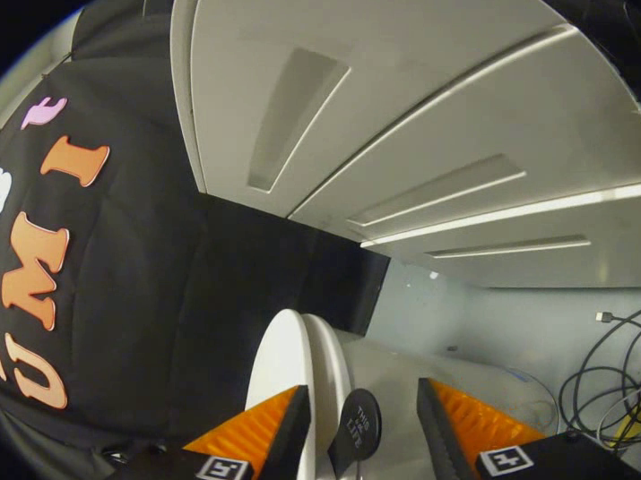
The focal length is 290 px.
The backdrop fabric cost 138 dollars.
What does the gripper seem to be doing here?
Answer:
The gripper appears to be reaching for or holding a small dark round tag with writing on it, next to a white cylindrical object.
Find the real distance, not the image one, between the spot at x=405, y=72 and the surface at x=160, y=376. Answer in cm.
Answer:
Straight line: 110.6 centimeters.
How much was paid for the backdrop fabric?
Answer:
138 dollars
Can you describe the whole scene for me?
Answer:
A gripper with orange fingers is beside a white cylindrical object, with a pale set of drawers or panels above it. A black fabric backdrop with colourful cut-out letters fills the left side. Dark cables lie on a pale surface at the lower right.
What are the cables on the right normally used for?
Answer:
Carrying power or data between devices
